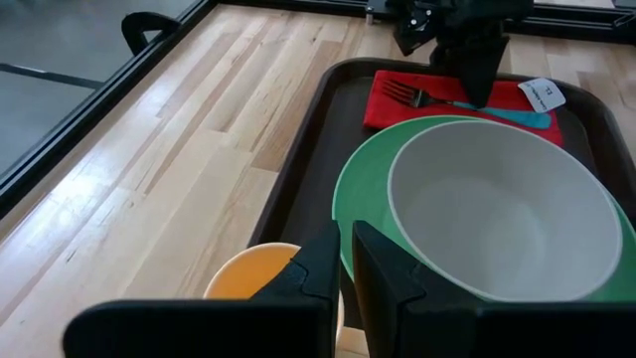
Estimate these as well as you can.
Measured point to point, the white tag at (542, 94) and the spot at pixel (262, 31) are 17.5 in apart.
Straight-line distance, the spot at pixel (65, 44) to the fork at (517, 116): 116.3 in.
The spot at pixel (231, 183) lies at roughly 14.4 in from the camera.
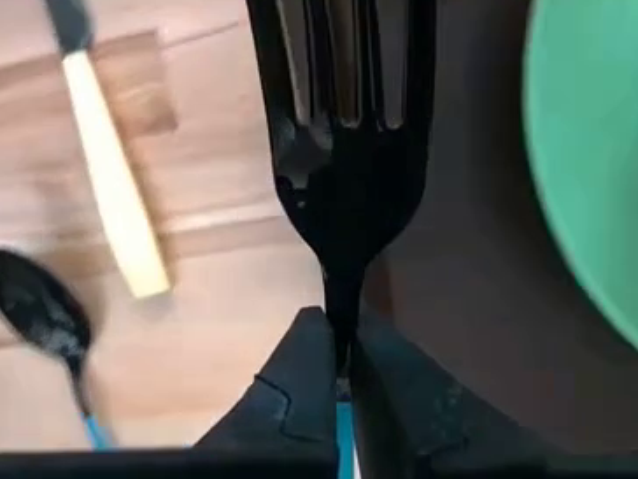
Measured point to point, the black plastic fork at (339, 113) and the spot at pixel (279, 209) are 5.8 in apart.
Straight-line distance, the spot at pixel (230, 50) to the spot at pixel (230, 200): 2.5 in.
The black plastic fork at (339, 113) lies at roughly 4.1 in from the camera.
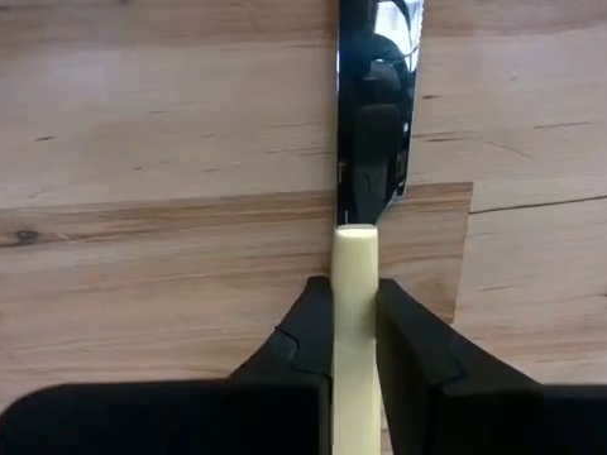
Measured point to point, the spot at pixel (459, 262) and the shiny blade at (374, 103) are 1.7 in apart.
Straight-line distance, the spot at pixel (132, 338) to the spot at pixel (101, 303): 0.5 in.
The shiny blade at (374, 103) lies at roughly 3.0 in from the camera.
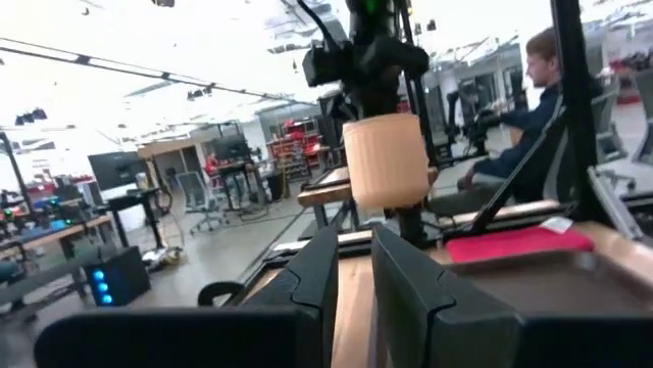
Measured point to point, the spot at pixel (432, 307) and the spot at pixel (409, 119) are 11.6 in apart.
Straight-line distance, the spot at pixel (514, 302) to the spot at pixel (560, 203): 16.1 in.
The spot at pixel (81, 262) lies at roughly 117.2 in from the camera.
